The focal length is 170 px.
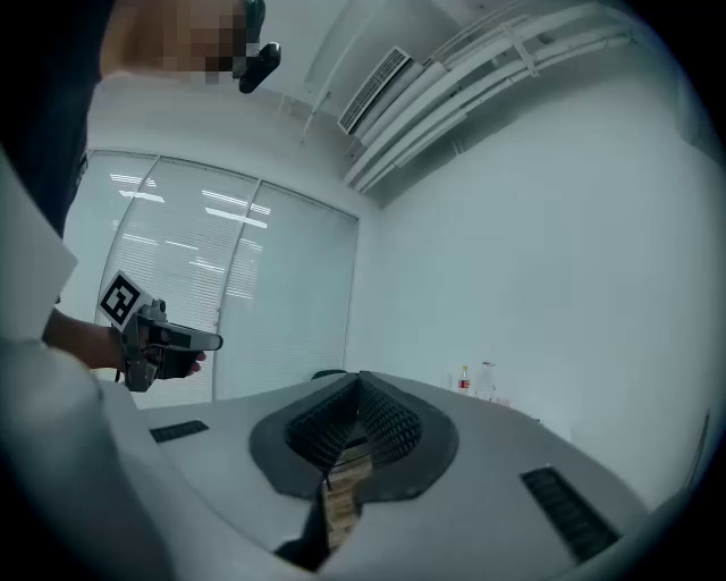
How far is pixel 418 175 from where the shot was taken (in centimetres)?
166.1

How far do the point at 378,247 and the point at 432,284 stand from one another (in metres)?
0.940

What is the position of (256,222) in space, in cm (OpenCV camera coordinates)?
(-91.8, -57.3, 133.0)

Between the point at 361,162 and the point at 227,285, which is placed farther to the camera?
the point at 361,162

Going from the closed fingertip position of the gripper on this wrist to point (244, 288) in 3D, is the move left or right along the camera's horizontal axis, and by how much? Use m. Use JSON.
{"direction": "left", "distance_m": 0.918}

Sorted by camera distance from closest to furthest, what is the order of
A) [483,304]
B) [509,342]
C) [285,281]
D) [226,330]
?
[509,342] → [483,304] → [226,330] → [285,281]

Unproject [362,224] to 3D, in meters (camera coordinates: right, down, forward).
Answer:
(0.019, -0.752, 1.951)

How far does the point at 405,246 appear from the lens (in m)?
1.619

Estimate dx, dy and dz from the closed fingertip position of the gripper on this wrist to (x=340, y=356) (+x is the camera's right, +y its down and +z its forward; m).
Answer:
(-0.183, 0.605, 1.453)

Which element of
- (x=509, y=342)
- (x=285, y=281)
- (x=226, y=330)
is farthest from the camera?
(x=285, y=281)

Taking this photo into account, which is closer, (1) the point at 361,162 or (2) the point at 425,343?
(2) the point at 425,343

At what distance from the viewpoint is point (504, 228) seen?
2.816ft

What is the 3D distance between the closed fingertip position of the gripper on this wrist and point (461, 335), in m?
1.115

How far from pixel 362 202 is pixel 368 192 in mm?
213

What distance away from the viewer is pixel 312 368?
1.398 m

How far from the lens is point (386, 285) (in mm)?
1732

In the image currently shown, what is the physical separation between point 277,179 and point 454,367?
219.7cm

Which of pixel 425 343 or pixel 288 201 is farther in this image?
pixel 288 201

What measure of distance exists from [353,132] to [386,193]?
934 millimetres

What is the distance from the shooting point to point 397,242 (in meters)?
1.742

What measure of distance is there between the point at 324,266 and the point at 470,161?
1621 millimetres

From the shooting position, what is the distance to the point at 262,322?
4.102 ft

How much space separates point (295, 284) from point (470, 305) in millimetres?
1358

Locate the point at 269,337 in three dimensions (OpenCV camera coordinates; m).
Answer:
(-0.735, 0.401, 1.258)

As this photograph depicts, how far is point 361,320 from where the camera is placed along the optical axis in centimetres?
172.5

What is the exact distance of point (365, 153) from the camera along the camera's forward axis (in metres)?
1.480

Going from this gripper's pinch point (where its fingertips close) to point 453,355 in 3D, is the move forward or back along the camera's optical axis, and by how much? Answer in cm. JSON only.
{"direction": "forward", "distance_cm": 88.1}
